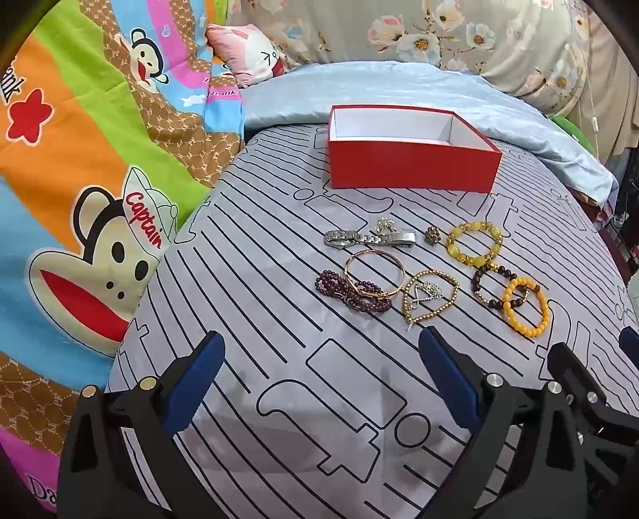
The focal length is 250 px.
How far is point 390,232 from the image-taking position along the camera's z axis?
24.9 cm

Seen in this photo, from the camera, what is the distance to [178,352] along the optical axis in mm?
178

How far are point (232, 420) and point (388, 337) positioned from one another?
13.4cm

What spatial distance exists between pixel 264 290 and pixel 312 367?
0.08m

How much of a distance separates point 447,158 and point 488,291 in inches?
6.41

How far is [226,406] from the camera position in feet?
0.49

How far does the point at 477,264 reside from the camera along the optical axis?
0.681 feet

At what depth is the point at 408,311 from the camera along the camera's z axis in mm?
188

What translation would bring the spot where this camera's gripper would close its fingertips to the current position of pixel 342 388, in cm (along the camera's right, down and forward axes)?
(1.7, 5.6, 2.5)

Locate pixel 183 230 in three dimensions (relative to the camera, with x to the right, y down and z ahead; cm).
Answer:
(-17.7, -3.7, 28.3)

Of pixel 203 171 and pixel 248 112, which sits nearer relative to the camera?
pixel 203 171

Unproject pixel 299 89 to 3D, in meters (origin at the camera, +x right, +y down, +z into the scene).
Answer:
(-0.060, -0.506, 0.602)

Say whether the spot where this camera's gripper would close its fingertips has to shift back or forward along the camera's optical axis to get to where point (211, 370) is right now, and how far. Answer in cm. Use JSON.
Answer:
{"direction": "back", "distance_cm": 3.4}

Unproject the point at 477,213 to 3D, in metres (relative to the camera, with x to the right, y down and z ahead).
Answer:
(0.196, -0.057, 0.255)

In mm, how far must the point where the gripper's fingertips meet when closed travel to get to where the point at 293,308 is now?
76

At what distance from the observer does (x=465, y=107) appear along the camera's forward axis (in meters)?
0.46

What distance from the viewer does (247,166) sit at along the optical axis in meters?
0.37

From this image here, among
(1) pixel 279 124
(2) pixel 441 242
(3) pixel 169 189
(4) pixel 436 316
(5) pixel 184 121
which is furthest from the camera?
(1) pixel 279 124

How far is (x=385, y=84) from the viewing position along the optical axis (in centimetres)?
61.4

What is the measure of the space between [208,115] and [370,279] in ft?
1.70

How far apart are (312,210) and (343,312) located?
13.2 cm

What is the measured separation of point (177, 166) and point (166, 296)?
0.837 feet

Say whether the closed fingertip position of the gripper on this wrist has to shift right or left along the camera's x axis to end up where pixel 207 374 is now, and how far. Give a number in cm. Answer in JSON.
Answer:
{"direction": "left", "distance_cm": 4.9}

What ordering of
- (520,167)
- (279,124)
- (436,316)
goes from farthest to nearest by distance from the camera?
(279,124) → (520,167) → (436,316)

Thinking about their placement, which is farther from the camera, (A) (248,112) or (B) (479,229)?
(A) (248,112)

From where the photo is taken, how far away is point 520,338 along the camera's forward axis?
153mm

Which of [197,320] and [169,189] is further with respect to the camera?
[169,189]
